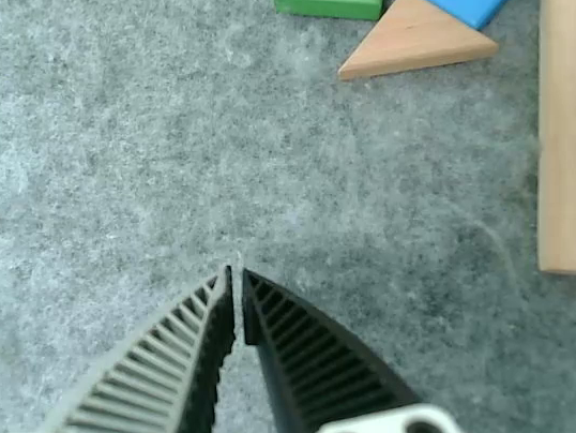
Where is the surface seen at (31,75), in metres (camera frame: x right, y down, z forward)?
(-0.055, -0.030, 0.103)

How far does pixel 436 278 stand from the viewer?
9.0 cm

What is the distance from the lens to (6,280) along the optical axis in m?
0.097

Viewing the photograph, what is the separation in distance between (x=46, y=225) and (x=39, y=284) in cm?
1.2

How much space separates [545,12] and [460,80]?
1.9cm

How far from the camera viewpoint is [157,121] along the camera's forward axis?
0.100 meters

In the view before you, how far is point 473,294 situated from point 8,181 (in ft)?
0.312

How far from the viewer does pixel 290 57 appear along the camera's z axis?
3.91 inches

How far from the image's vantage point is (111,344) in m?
0.094

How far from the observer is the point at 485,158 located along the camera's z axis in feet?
0.304

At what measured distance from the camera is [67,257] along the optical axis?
0.319ft

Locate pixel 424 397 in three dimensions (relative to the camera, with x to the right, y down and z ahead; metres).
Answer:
(0.024, 0.032, 0.087)

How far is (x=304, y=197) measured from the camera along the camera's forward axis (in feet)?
0.311

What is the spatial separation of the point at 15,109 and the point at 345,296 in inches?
3.13

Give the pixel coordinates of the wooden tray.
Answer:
[564,122]
